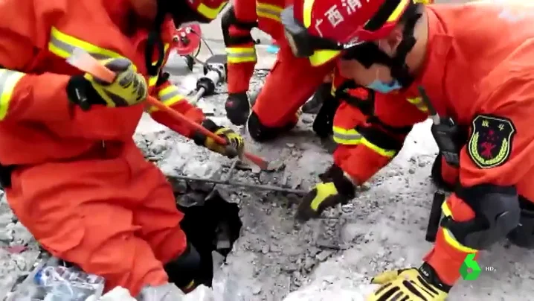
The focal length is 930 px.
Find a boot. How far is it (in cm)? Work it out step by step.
Position in the image: (184, 269)
Endpoints: (179, 287), (192, 244)
Apparent size = √((192 - 179)² + (287 - 244)²) = 45 px
Real size ≈ 14.7 cm
Distance from the camera = focal length × real size / apparent size = 930 × 14.7 / 45 = 303.8 cm
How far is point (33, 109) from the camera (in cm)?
258.6
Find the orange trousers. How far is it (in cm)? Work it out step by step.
Position in the image: (103, 214)
Endpoints: (12, 175), (184, 248)
Apparent size = √((184 - 12)² + (248 - 175)²) = 187 px
Real size ≈ 56.2 cm
Distance from the camera = focal length × real size / apparent size = 930 × 56.2 / 187 = 279.5 cm
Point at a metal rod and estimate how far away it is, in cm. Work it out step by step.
Position in the image: (242, 185)
Endpoints: (171, 177), (306, 192)
Apparent size = √((306 - 171)² + (192 - 177)²) = 136 px
Real size ≈ 49.7 cm
Distance from the camera = focal length × real size / apparent size = 930 × 49.7 / 136 = 339.9 cm
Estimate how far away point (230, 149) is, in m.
3.413
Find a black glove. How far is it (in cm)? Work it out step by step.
Position in the image: (108, 92)
Endpoints: (67, 93), (146, 82)
Apparent size = √((146 - 67)² + (93 - 82)²) = 80 px
Real size ≈ 21.8 cm
Distance from the camera = focal length × real size / apparent size = 930 × 21.8 / 80 = 253.4 cm
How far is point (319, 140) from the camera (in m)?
3.851
